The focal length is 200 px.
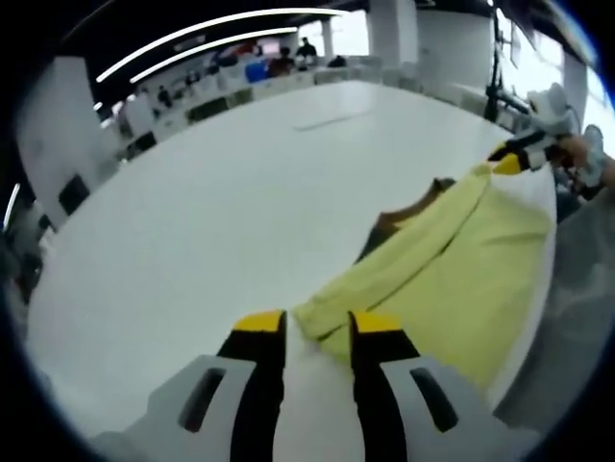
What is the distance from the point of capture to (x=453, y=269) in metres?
0.166

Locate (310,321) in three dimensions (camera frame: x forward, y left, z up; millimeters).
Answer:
(146, 3, -75)

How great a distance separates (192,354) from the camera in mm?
140

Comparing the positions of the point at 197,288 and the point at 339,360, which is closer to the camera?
the point at 339,360

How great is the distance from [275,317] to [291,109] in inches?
27.37

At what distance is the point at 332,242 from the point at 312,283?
5.2cm

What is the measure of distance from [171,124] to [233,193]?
2.071 m

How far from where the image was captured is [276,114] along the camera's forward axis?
0.599m

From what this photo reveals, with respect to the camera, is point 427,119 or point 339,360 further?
point 427,119

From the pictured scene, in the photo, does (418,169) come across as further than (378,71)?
No

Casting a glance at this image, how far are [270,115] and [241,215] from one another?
1.603 feet

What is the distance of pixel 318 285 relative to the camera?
0.609ft

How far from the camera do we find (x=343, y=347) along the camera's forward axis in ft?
0.445

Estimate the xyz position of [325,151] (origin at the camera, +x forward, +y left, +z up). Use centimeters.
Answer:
(36.3, -1.9, 13.7)

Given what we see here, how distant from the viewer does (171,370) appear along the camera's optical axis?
0.409 feet

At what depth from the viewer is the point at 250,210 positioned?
270mm

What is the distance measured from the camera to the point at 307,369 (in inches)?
5.25
